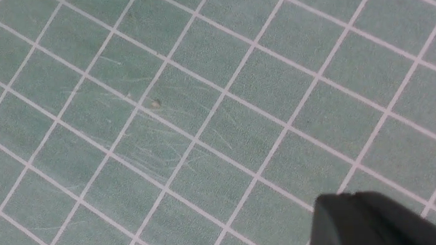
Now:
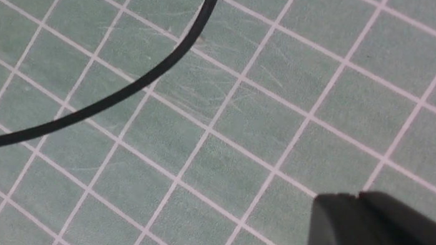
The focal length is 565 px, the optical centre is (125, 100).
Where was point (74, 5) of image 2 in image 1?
[39, 70]
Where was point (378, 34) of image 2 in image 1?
[317, 101]
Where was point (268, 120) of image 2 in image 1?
[220, 180]
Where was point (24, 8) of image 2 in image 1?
out of view
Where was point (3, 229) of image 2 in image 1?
out of view
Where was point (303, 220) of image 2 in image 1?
out of view
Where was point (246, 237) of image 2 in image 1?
out of view
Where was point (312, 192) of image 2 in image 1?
out of view
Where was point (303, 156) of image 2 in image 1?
[253, 215]
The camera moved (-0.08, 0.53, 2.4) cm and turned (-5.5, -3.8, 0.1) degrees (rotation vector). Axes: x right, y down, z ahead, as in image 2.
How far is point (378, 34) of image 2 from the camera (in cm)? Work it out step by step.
In image 1: (317, 101)
Lens distortion: small
Corrected for the turn = (317, 101) rotated by (5.5, 3.8, -0.1) degrees = (361, 46)
Shift in x = 361 - 378 = -17 px
Pixels from centre = 361 - 125 = 236 px
Depth = (focal length · move right - pixels from centre · move ahead) / shift = (565 · (-0.08) - 236 · 2.4) / (-17) = (-45.2 - 566.4) / (-17) = -611.6 / (-17) = 36.0 cm
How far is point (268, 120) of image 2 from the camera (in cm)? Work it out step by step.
In image 1: (220, 180)
Lens distortion: small
Corrected for the turn = (220, 180) rotated by (5.5, 3.8, -0.1) degrees = (258, 126)
Shift in x = 258 - 268 = -10 px
Pixels from centre = 258 - 125 = 133 px
Depth = (focal length · move right - pixels from centre · move ahead) / shift = (565 · (-0.08) - 133 · 2.4) / (-10) = (-45.2 - 319.2) / (-10) = -364.4 / (-10) = 36.4 cm
